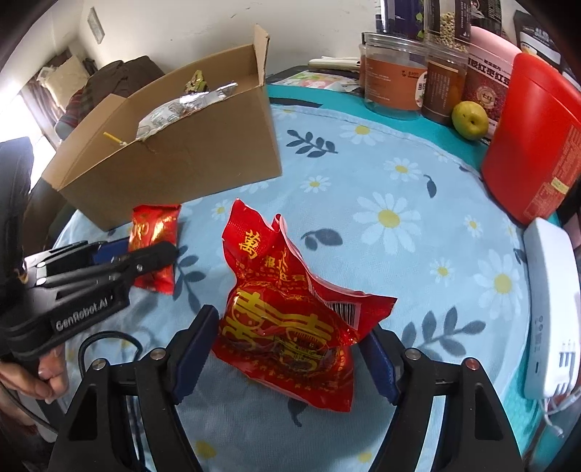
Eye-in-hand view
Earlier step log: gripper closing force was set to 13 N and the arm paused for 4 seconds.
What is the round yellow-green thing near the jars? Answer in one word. Fruit
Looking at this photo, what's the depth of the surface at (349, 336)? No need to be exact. ~8 cm
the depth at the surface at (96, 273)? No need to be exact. ~9 cm
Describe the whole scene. A table covered with a light blue cloth printed with daisies and leaves holds a shiny red and gold packet between two black gripper fingers. An open cardboard box with some packaging inside stands at the back left, with another black gripper and a smaller red packet in front of it. Jars, a round yellow-green fruit, a red container and a white power strip are along the right side, and part of a person's hand shows at the left edge.
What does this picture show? Black gripper jaws are positioned around a shiny red packet on a table with a blue floral cloth, with an open cardboard box and several containers nearby.
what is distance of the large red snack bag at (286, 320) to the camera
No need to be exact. ~9 cm
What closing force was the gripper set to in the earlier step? The gripper closing force was set to 13 N.
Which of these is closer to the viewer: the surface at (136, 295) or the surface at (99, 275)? the surface at (99, 275)
